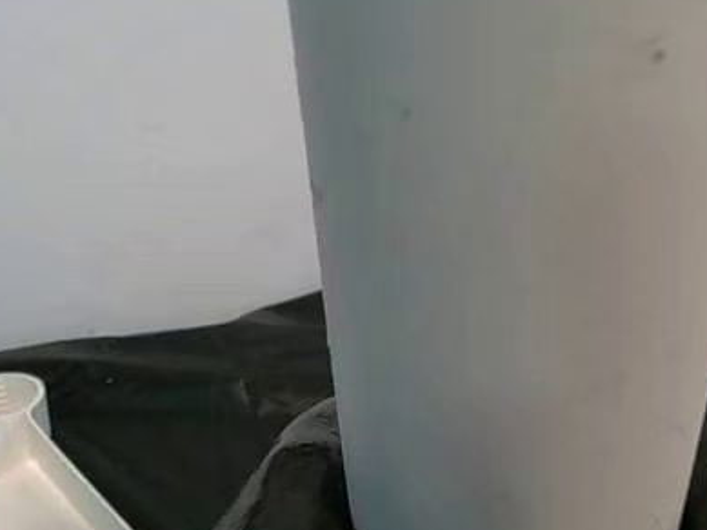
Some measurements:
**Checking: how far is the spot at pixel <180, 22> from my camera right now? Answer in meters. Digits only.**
0.552

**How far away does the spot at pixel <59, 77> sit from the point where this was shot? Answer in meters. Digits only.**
0.537

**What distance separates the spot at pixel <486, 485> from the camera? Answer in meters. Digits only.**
0.057

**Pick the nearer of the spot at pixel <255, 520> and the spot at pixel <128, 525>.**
spot at pixel <255, 520>

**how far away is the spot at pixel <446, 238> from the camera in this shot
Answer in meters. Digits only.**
0.053

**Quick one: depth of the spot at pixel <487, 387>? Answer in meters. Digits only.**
0.054

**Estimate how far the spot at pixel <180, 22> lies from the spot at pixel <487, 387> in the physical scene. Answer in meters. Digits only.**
0.546

